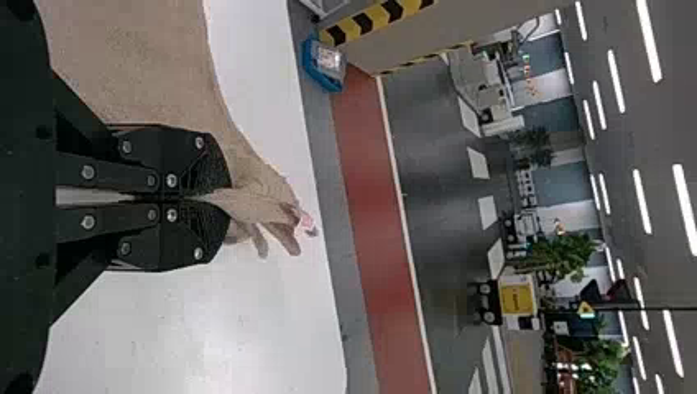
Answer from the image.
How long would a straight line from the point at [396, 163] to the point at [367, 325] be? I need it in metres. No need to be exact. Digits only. 1.5
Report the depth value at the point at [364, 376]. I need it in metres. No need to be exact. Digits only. 2.1
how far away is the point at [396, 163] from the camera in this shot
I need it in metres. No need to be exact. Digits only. 3.1
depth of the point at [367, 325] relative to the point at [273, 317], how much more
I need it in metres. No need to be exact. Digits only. 1.9
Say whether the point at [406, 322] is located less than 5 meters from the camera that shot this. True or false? True.
